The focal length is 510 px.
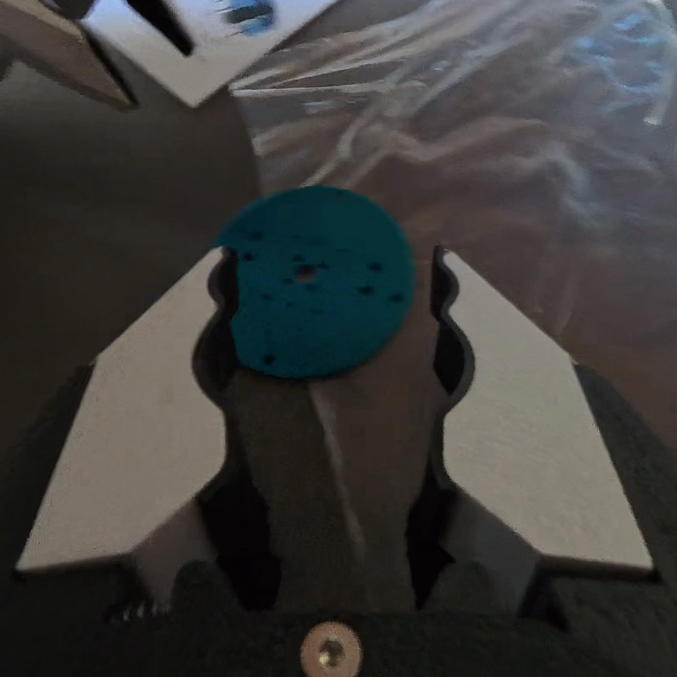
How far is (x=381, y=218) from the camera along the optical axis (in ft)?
0.63

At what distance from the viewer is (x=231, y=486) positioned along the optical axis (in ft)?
0.24

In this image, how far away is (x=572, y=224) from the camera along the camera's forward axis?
0.607 ft

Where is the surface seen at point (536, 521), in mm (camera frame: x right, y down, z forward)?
(26, 23, 68)

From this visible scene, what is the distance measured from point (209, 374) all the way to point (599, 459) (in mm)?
66

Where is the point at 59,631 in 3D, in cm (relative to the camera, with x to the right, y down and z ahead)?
(-3.0, 3.1, 5.8)

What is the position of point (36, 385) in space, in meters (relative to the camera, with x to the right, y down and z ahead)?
(-0.113, 0.016, 0.191)

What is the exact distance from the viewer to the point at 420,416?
16.8 cm

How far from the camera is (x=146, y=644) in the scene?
0.05 meters

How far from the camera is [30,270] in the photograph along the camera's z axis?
0.21m

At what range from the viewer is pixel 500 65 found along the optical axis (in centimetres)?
21.6

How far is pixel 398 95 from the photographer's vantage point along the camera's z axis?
0.22m

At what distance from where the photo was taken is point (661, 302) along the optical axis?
17.1cm
